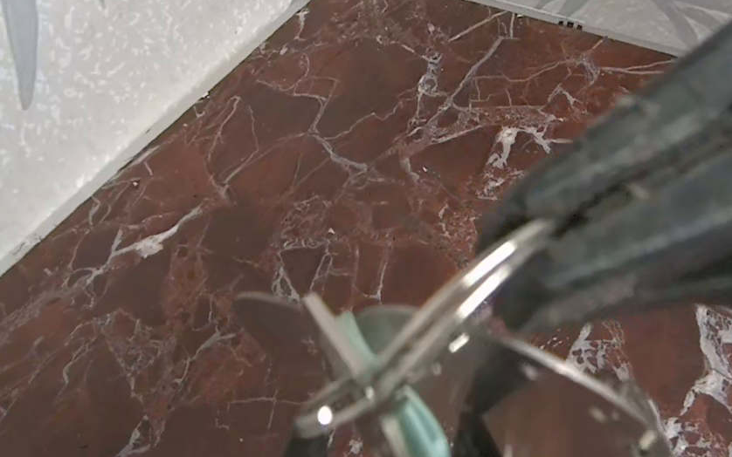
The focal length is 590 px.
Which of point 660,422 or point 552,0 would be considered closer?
point 660,422

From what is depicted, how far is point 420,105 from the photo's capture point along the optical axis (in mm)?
595

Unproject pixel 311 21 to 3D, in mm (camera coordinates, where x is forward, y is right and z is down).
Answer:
(709, -68, -244)

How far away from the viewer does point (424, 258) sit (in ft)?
1.62

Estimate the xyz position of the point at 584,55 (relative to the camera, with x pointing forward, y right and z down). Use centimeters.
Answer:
(59.9, 23.5, -17.4)

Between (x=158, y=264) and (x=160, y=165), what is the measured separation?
0.381 feet

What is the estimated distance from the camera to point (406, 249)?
504 mm

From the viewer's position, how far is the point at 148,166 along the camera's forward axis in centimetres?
60.9

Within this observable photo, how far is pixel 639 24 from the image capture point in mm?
660

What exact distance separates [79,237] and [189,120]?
15.4 centimetres

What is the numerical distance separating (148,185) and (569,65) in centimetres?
44.5

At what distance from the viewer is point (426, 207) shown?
525 mm

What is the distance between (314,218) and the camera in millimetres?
536

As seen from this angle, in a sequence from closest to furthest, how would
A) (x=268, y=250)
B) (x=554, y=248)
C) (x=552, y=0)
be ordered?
1. (x=554, y=248)
2. (x=268, y=250)
3. (x=552, y=0)

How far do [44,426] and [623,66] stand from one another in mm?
588

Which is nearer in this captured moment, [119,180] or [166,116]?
[119,180]

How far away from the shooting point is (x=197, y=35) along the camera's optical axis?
67.1 cm
